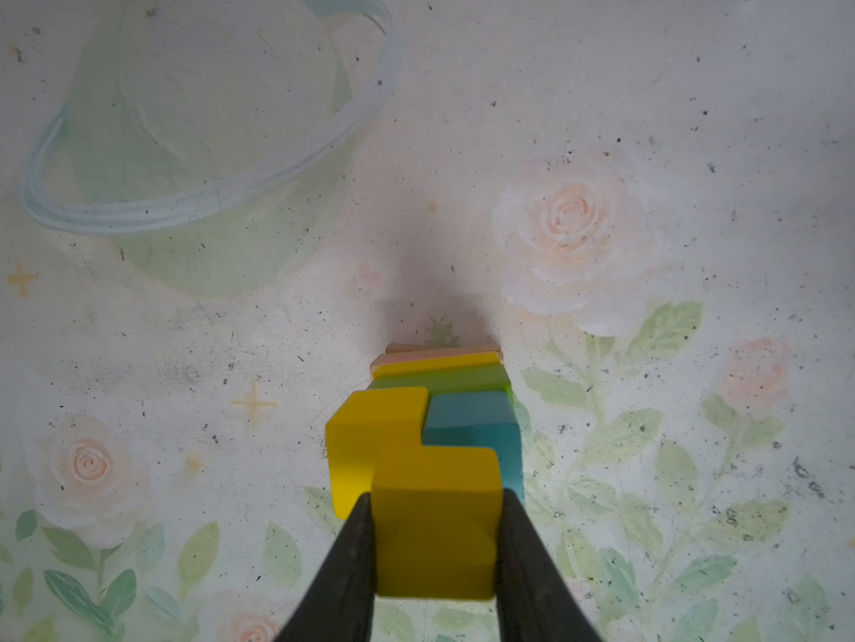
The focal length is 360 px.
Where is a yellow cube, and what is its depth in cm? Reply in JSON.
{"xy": [437, 489], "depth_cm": 8.0}
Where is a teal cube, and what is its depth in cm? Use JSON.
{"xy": [469, 418], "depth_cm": 11.3}
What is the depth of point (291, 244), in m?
0.241
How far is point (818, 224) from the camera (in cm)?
21.9
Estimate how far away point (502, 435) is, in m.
0.108
